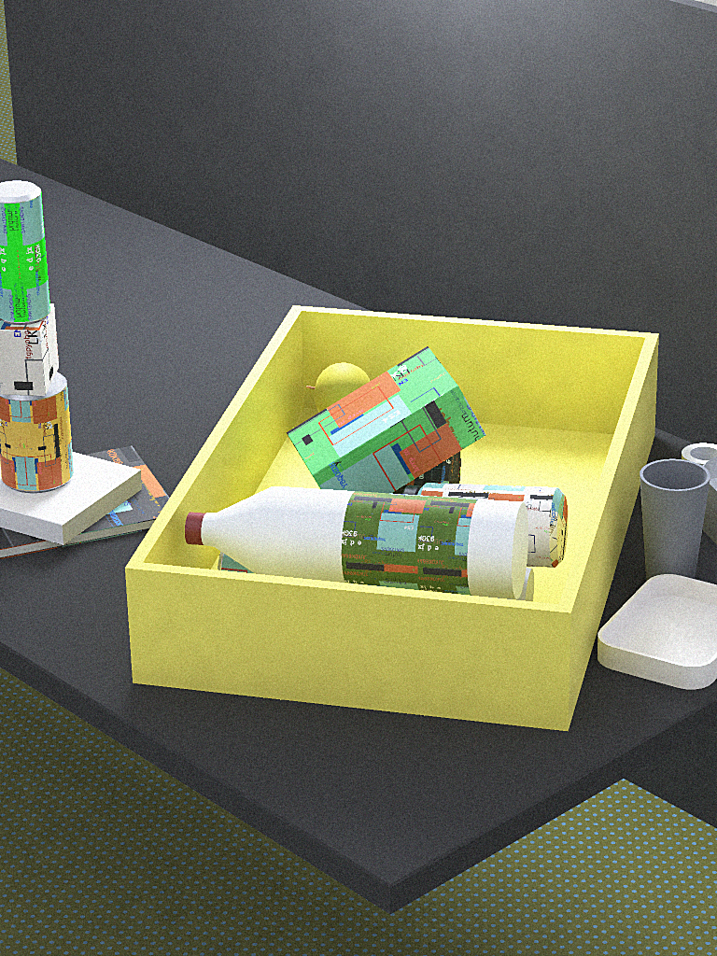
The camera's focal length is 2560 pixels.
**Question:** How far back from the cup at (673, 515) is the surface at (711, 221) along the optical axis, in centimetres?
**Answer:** 52

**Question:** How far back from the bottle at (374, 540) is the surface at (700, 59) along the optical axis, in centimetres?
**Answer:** 59

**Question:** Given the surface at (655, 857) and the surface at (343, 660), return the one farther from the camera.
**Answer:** surface at (655, 857)

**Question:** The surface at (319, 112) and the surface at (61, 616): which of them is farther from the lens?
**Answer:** surface at (319, 112)

